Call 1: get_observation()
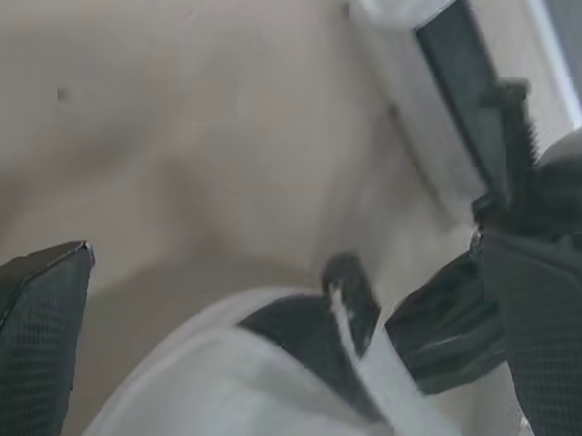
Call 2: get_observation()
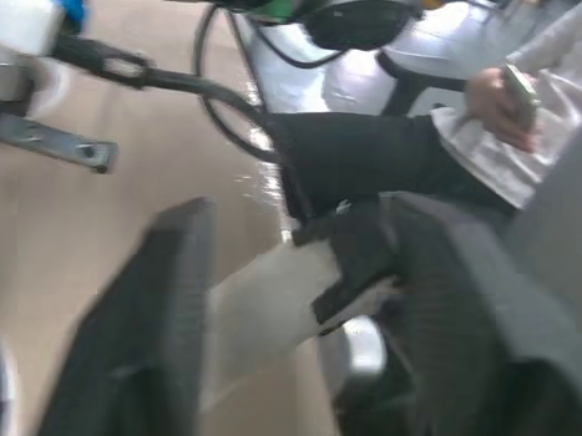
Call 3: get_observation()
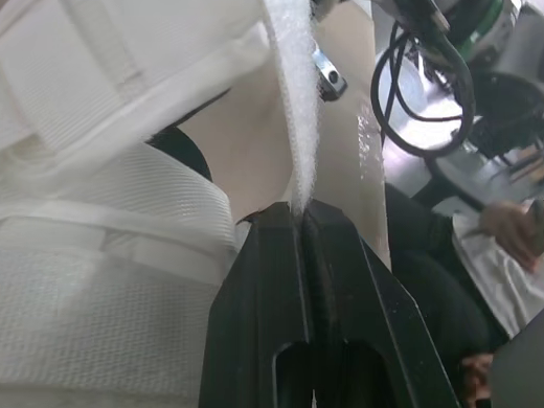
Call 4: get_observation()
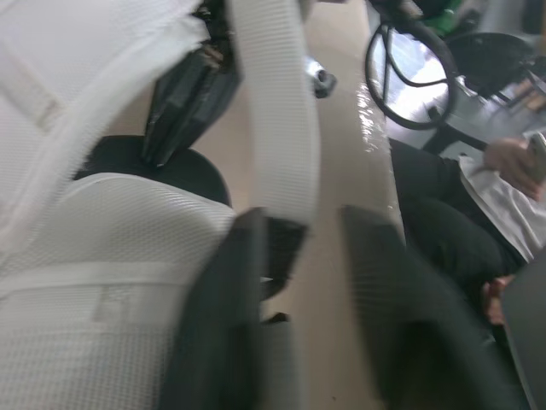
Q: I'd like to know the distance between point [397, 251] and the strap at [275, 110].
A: around 51 mm
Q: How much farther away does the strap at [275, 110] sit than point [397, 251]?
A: around 23 mm
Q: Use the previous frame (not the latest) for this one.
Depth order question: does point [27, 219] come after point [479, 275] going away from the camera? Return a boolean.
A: false
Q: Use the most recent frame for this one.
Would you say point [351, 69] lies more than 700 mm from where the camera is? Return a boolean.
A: false
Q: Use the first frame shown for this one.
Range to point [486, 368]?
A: around 172 mm
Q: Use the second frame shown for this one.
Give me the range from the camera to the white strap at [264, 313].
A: around 91 mm
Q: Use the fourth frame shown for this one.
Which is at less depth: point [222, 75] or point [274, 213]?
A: point [274, 213]
